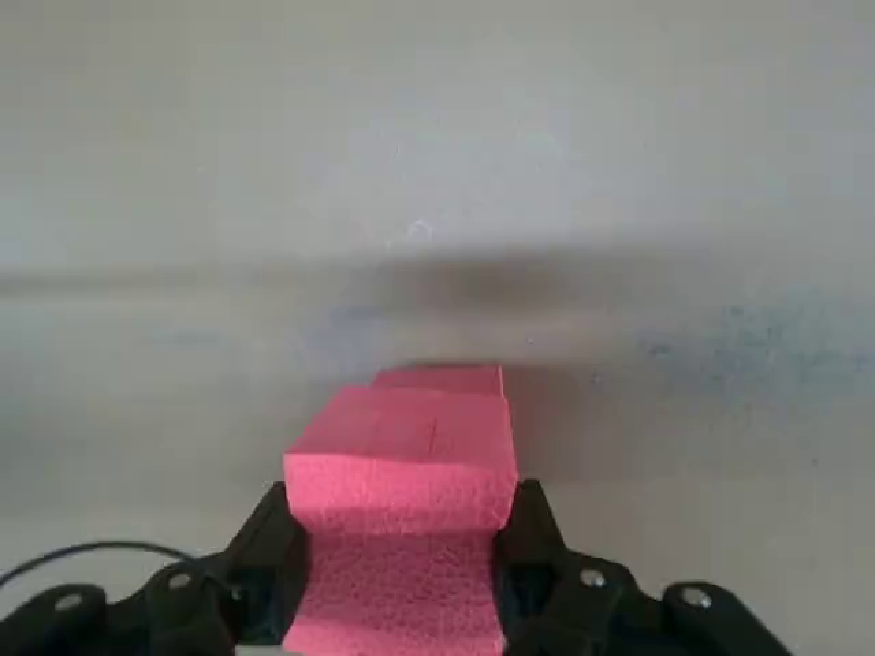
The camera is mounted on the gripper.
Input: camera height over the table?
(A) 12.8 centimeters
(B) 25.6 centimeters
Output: B
